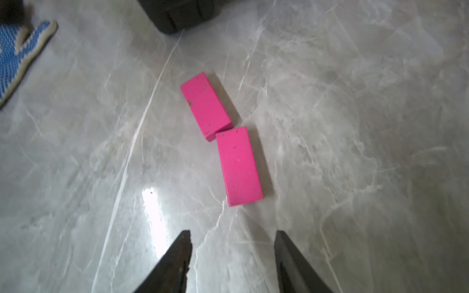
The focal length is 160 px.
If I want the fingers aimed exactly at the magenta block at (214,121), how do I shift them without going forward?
0.7 inches left, 1.6 inches up
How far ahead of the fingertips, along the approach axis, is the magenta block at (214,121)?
3.2 inches
